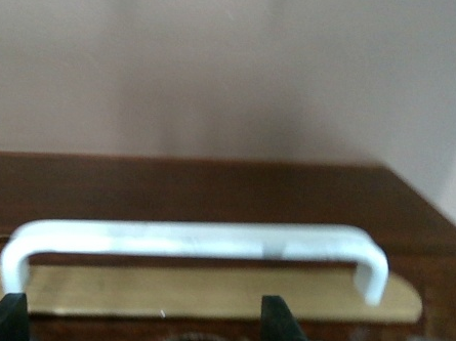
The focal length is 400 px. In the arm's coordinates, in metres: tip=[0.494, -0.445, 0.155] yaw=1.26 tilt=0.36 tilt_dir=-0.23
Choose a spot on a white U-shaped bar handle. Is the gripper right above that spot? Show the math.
White U-shaped bar handle: at (167, 239)
Where the gripper would land: (144, 297)
Gap right in the picture: about 0.010 m
Gap up in the picture: about 0.030 m
Picture right, in the arm's axes = (cos(yaw), sin(yaw)) = (cos(1.26), sin(1.26)) = (0.306, 0.952)
Picture up, in the arm's axes = (-sin(yaw), cos(yaw)) = (-0.952, 0.306)
Move = gap right * picture right + gap up * picture up = 0.010 * (0.306, 0.952) + 0.030 * (-0.952, 0.306) = (-0.025, 0.019) m
Goal = tip + move = (0.494, -0.445) + (-0.025, 0.019) = (0.469, -0.426) m
Distance to move = sqrt((-0.025)^2 + 0.019^2) = 0.031 m
Lined up (within 0.02 m)? 0.031 >= 0.02, so no
